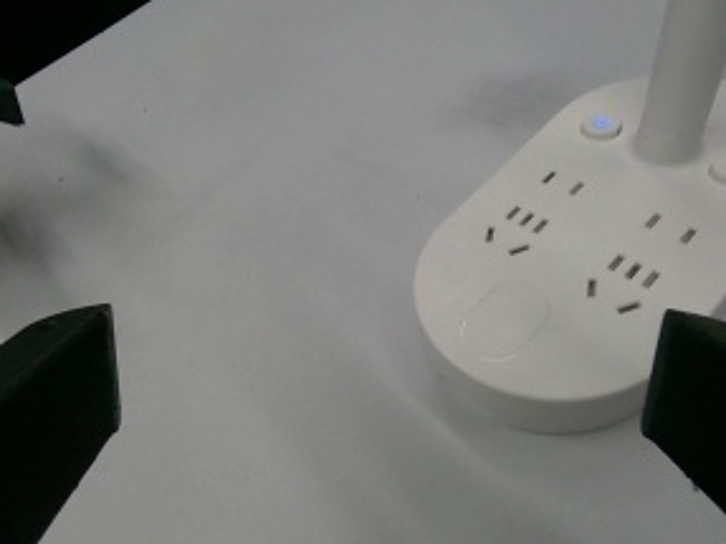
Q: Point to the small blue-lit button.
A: <600, 127>
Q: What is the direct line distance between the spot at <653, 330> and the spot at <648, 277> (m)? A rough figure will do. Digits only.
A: 0.02
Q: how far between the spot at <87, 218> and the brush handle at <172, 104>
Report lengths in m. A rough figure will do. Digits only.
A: brush handle not visible
